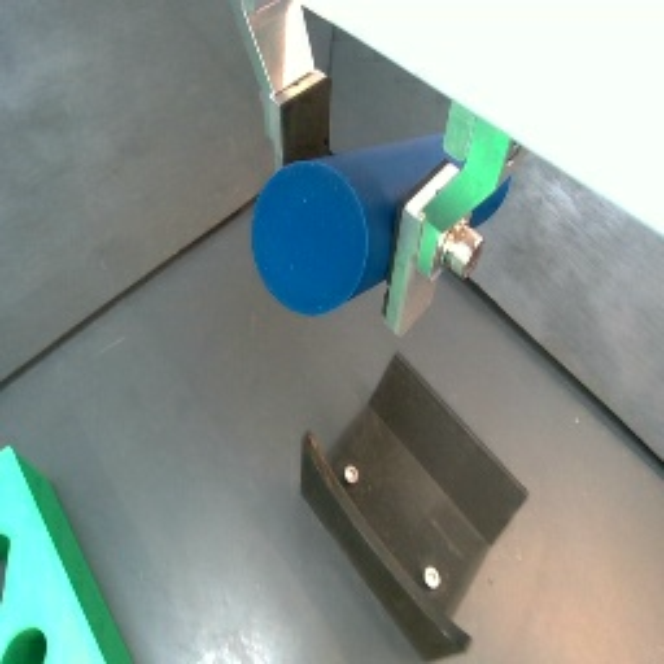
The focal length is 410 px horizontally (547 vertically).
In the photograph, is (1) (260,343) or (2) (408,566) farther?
(1) (260,343)

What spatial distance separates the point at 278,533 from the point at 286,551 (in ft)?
0.04

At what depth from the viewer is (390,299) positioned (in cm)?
12.7

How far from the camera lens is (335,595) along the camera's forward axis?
0.907 feet

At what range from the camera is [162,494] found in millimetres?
297

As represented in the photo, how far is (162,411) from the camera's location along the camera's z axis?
1.068 ft

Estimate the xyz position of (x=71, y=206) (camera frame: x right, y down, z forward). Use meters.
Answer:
(-0.211, -0.081, 0.335)

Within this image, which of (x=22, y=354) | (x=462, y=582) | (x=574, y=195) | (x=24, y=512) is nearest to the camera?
(x=24, y=512)

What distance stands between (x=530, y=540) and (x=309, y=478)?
0.564 ft

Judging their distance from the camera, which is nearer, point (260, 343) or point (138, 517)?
point (138, 517)

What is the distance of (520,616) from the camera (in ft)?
0.91

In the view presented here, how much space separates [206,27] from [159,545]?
34.5 cm

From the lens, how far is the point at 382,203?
122 millimetres

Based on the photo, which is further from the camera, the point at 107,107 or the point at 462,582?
the point at 107,107

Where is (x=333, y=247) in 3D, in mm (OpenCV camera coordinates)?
(3, -19, 119)

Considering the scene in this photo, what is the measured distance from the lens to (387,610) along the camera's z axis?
27.2cm

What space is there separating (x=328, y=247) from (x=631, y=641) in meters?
0.31

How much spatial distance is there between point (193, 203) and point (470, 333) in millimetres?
280

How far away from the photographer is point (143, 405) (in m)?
0.33

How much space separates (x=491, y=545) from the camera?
0.29m

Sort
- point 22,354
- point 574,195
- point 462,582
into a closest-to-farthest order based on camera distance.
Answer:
point 462,582 < point 22,354 < point 574,195

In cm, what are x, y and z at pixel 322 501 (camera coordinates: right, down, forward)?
(-0.1, 8.4, 27.3)

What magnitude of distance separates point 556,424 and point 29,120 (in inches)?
18.41
